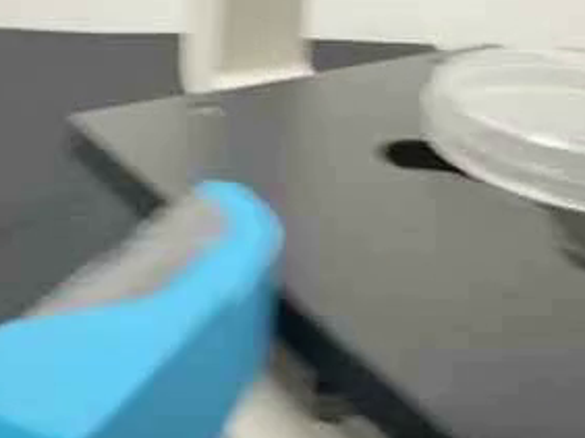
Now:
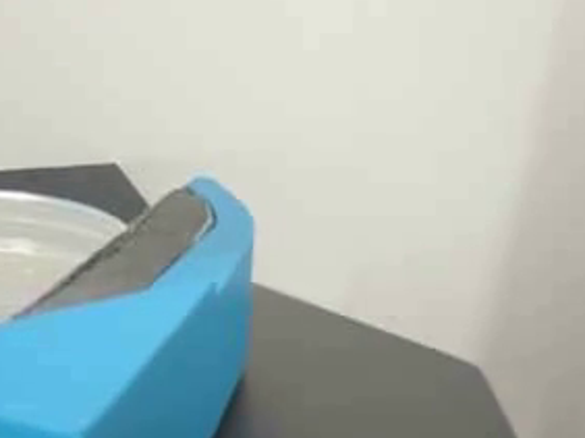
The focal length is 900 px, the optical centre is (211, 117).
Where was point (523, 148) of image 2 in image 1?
out of view
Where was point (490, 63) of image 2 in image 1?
out of view
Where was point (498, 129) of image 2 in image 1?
out of view
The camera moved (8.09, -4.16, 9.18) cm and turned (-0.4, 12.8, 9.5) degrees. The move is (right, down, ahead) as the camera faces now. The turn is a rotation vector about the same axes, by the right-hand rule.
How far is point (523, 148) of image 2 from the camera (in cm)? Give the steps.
In image 1: out of view, so can't triangulate
Depth ≈ 30.4 cm
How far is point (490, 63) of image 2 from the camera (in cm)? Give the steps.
In image 1: out of view, so can't triangulate
Depth ≈ 30.7 cm
